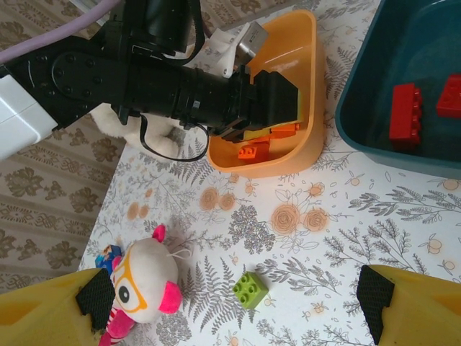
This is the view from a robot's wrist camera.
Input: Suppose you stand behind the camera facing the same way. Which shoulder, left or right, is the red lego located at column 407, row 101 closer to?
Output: Right.
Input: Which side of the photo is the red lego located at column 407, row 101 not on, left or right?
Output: Left.
